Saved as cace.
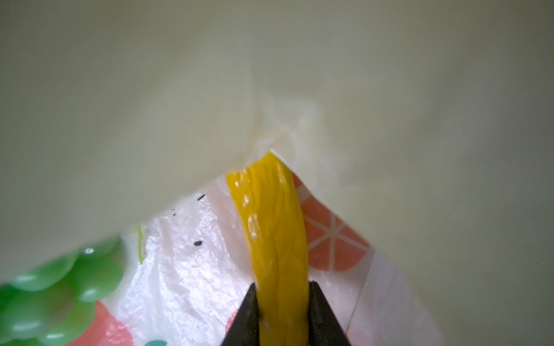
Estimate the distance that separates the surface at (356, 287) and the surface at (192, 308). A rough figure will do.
4 inches.

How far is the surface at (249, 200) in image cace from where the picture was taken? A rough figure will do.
3 inches.

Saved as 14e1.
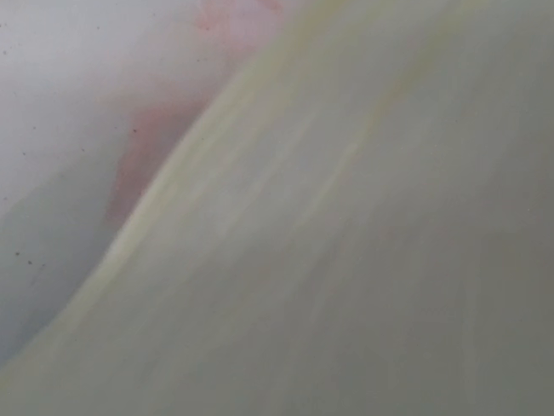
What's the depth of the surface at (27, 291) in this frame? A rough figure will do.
5 inches.

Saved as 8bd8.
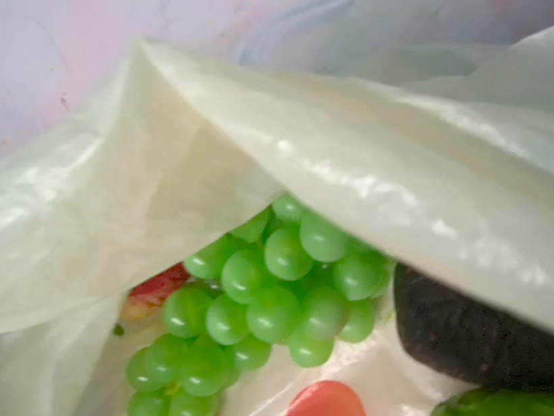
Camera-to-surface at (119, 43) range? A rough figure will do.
11 inches.

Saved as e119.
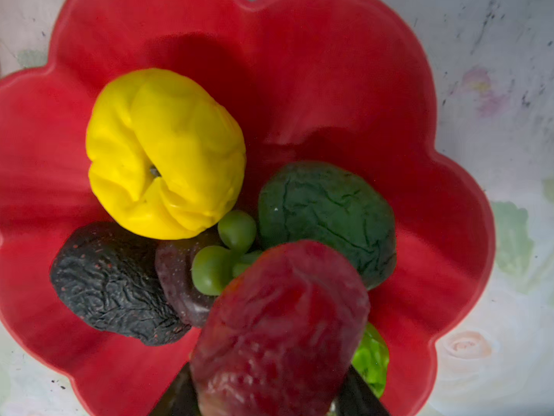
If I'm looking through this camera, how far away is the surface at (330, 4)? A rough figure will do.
4 inches.

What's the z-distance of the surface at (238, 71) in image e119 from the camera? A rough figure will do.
5 inches.

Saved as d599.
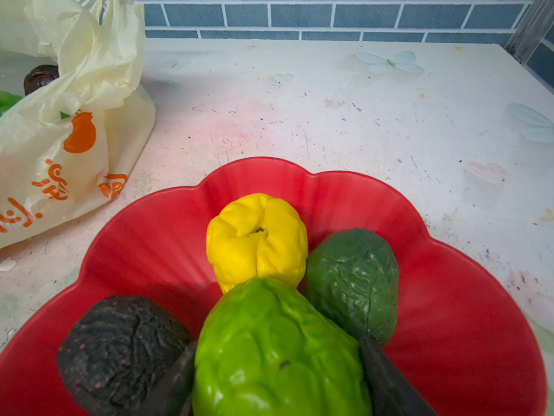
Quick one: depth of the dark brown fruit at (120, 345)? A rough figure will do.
4 inches.

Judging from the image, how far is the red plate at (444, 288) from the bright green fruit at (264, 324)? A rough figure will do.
5 inches.

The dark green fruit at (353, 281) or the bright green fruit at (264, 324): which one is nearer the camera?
The bright green fruit.

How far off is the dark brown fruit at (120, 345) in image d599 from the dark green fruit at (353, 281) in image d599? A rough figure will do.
5 inches.

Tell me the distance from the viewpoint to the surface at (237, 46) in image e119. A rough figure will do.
5 inches.

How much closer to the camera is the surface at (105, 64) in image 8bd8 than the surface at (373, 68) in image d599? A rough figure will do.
5 inches.

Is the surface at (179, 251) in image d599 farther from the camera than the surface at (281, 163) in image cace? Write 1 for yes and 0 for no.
1

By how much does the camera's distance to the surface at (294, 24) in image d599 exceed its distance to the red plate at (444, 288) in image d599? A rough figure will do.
14 inches.

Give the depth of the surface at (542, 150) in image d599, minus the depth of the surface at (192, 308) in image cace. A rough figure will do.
6 inches.

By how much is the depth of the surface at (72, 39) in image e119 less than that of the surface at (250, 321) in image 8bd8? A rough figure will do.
2 inches.

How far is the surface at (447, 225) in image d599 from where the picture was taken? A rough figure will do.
8 inches.

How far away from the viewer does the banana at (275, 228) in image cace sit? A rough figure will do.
3 inches.

